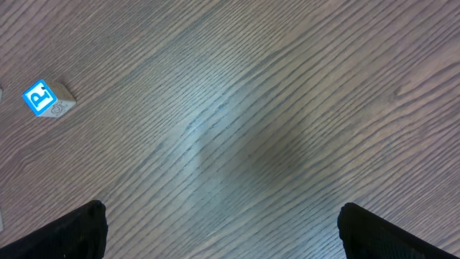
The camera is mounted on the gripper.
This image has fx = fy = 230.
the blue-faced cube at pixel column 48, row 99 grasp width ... 4.1 cm
